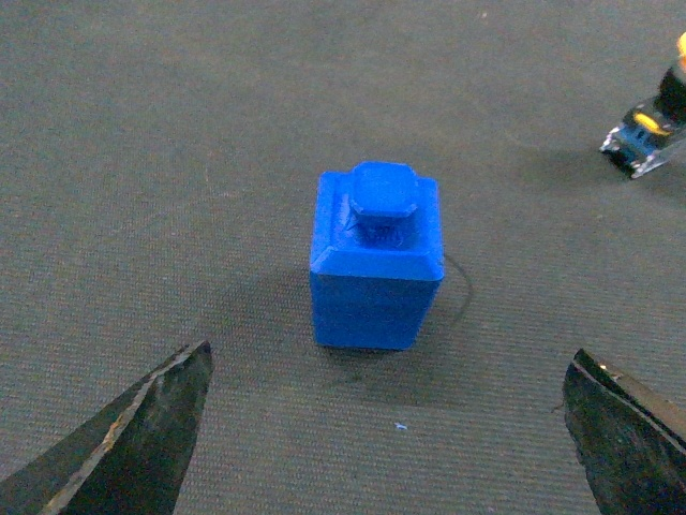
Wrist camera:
Any idea how wide the blue bin is?
a. 0.069 metres
b. 0.110 metres
c. 0.044 metres
=> c
What's the depth of the blue bin in this frame?
a. 0.144 metres
b. 0.077 metres
=> a
